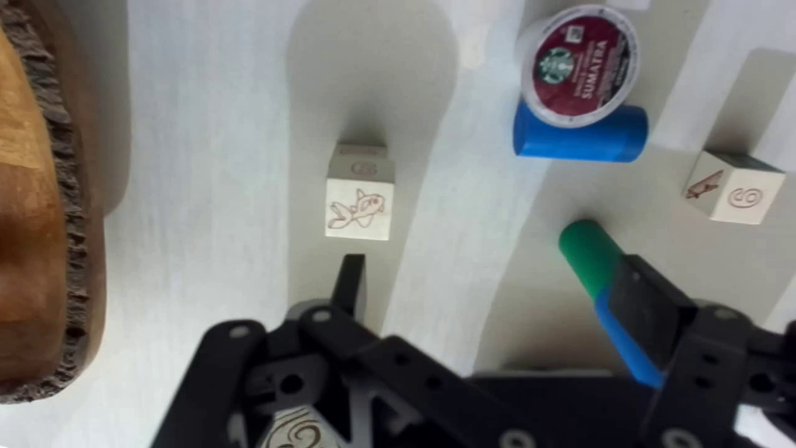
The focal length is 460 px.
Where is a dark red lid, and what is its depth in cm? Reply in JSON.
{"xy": [581, 65], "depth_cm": 19.1}
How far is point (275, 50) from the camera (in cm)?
22.8
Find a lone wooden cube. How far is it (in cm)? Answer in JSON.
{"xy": [737, 188], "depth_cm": 23.6}
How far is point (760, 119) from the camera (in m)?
0.249
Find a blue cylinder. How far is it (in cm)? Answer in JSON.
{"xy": [578, 134], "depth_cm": 21.9}
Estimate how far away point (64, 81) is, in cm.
18.1
